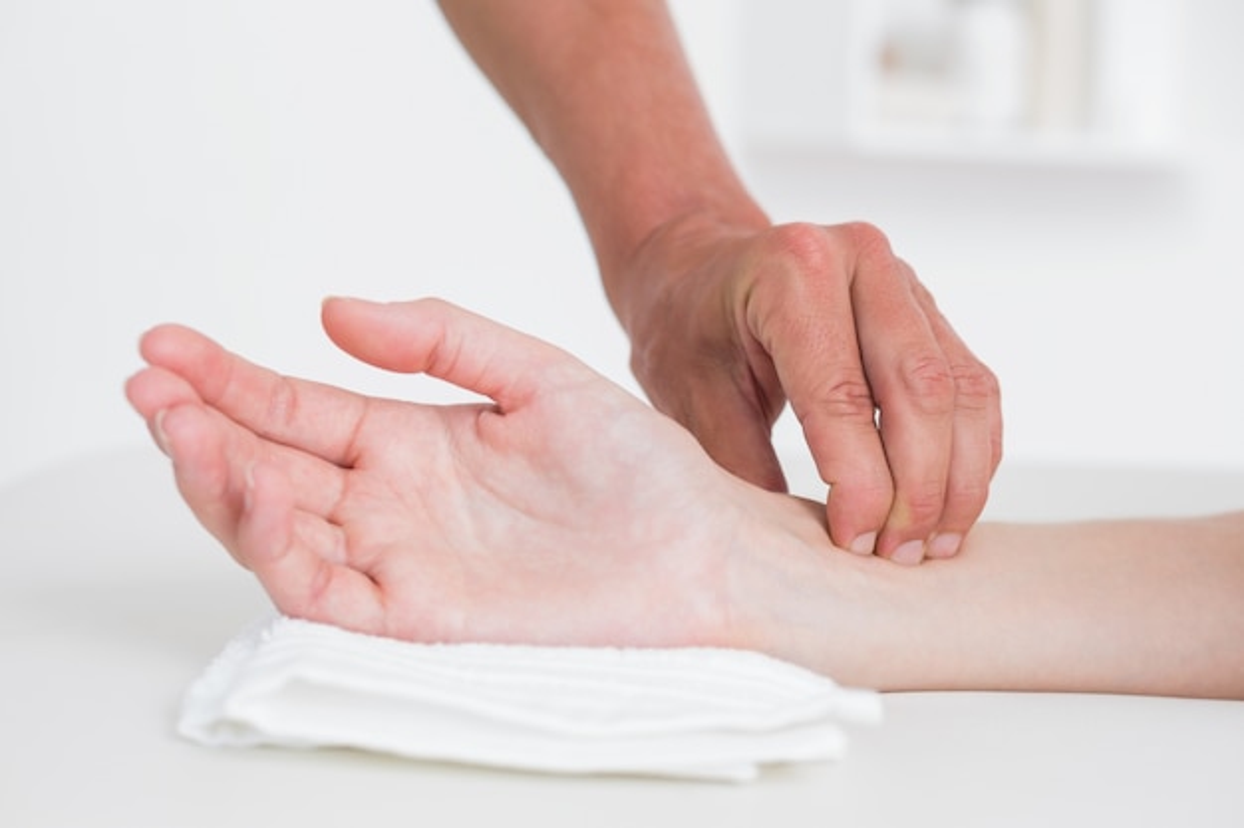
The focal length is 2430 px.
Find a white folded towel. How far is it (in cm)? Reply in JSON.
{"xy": [519, 701], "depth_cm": 62.0}
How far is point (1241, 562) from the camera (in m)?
0.771
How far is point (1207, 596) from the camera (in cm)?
75.6
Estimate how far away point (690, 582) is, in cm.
70.0
